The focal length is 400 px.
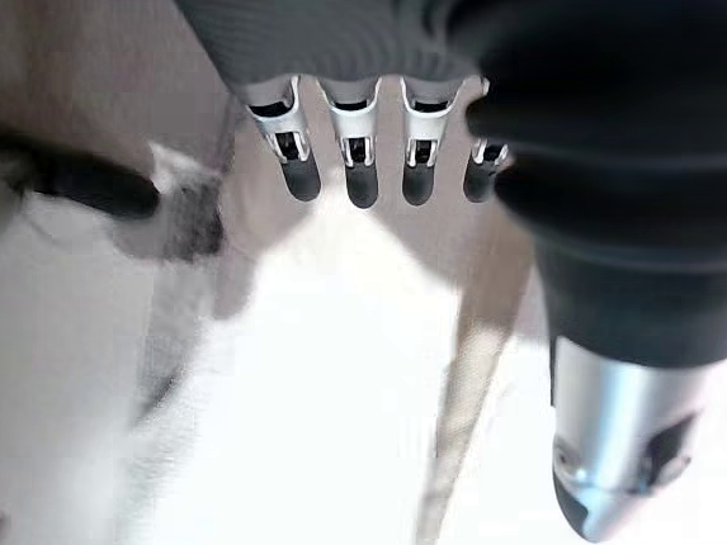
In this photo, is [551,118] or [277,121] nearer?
[551,118]

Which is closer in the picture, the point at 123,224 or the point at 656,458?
the point at 656,458

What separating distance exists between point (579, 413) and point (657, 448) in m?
0.021

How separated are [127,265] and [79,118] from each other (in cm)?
21.0

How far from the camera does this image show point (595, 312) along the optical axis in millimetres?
74

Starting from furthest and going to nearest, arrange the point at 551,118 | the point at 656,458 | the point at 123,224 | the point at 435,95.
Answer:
the point at 123,224 > the point at 435,95 > the point at 656,458 > the point at 551,118

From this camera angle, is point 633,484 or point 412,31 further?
point 633,484

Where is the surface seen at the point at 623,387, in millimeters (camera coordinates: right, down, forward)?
(54, 24, 81)

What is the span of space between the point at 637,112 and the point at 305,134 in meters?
0.148

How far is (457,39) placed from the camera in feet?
0.213

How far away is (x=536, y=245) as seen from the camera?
0.246ft

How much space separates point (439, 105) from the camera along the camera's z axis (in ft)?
0.507

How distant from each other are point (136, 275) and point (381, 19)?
614 mm

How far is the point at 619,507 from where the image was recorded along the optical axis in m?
0.115

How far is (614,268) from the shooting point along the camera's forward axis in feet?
0.214

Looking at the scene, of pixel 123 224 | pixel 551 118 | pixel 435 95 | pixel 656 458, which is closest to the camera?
pixel 551 118

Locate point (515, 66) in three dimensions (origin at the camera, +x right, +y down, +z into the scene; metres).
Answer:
(0.023, -0.031, 0.061)

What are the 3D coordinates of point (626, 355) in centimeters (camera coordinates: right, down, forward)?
(5.1, 1.6, 7.6)

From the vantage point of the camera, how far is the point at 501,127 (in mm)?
66

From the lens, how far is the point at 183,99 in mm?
538

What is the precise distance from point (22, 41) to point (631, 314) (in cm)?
75.5

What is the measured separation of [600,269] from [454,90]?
0.102 meters

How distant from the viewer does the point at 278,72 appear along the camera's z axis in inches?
3.61
